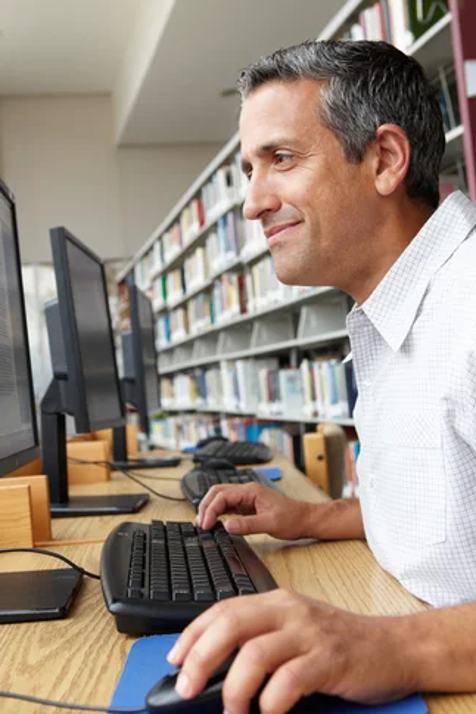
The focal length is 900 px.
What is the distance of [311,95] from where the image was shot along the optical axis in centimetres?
113

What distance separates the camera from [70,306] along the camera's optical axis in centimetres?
167

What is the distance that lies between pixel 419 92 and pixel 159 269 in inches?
257

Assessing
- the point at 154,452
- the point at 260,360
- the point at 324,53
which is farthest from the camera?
the point at 260,360

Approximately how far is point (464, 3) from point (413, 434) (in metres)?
1.80

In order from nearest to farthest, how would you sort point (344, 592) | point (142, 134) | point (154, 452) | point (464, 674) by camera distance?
1. point (464, 674)
2. point (344, 592)
3. point (154, 452)
4. point (142, 134)

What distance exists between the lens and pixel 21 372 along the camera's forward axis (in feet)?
4.21

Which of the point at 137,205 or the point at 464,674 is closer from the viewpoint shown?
the point at 464,674

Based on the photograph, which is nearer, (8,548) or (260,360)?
(8,548)

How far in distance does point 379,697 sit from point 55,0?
268 inches

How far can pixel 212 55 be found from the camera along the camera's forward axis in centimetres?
648

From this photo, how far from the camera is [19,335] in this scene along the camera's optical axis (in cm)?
131

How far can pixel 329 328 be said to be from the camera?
4.01 metres

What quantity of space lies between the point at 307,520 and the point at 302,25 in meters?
5.54

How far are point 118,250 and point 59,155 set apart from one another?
3.42 ft

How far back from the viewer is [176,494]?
1.94 metres

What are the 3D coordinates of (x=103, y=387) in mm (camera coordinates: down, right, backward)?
(66, -291, -1953)

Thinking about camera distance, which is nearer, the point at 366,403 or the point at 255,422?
the point at 366,403

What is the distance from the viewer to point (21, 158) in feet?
27.4

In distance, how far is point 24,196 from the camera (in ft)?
27.2

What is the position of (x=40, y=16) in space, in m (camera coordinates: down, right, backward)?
(-2.60, -1.51, -6.83)

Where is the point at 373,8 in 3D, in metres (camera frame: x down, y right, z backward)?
(-1.13, 0.44, -2.93)

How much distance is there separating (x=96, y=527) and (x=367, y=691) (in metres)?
1.00
